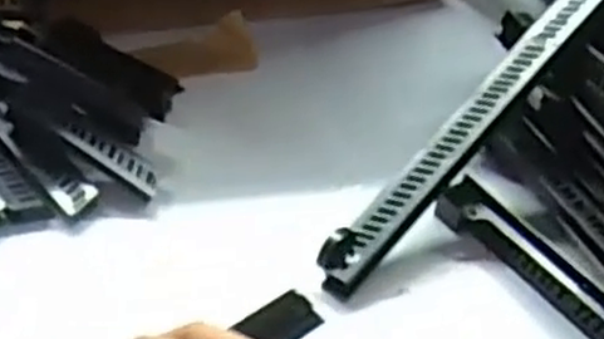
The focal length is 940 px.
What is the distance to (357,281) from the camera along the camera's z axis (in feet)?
1.595

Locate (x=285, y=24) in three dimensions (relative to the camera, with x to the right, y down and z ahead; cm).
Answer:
(-1.2, -11.0, 70.8)

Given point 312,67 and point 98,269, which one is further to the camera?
point 312,67

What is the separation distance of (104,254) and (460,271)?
191 mm

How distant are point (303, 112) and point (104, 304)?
0.206 metres

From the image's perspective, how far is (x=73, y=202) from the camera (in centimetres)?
50.8

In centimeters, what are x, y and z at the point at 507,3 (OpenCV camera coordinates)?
(16.2, -13.1, 73.7)

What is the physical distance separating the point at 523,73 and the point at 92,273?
0.265 m

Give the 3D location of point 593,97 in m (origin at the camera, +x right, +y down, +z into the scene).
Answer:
(0.170, -0.042, 0.546)

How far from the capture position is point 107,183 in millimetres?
528

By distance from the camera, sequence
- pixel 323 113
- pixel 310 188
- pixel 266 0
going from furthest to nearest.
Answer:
1. pixel 266 0
2. pixel 323 113
3. pixel 310 188

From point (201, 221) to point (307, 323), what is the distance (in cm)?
10.5

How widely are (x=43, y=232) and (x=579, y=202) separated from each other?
0.293 meters

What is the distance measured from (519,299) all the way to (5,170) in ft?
0.944

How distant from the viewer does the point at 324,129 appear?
1.994ft

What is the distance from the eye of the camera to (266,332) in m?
0.441

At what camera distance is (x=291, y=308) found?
1.472ft

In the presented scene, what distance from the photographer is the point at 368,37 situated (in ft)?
2.298

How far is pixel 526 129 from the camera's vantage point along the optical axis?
570mm

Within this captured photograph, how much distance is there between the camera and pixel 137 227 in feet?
1.699

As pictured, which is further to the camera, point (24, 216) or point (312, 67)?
point (312, 67)

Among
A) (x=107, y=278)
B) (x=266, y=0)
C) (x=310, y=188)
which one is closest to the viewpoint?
(x=107, y=278)

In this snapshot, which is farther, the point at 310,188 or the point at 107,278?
the point at 310,188
